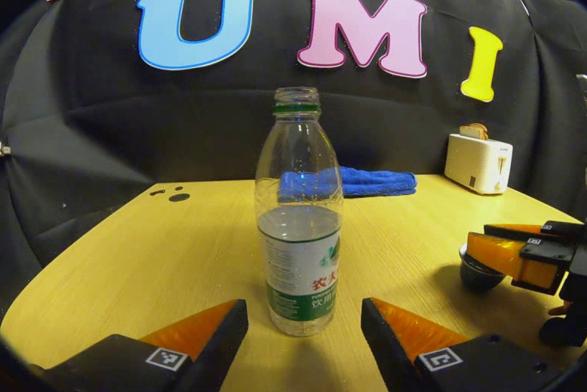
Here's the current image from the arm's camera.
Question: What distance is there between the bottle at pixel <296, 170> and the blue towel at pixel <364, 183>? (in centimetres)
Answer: 42.8 centimetres

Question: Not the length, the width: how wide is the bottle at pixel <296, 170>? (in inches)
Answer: 2.1 inches

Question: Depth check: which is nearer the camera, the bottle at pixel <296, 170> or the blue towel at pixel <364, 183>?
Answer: the bottle

